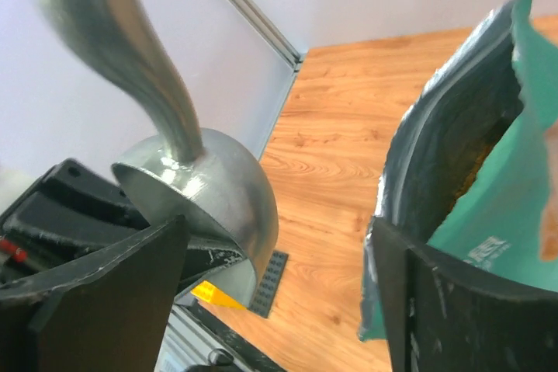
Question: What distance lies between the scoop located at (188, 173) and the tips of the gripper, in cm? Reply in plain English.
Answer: The straight-line distance between the gripper tips and the scoop located at (188, 173) is 4.7 cm.

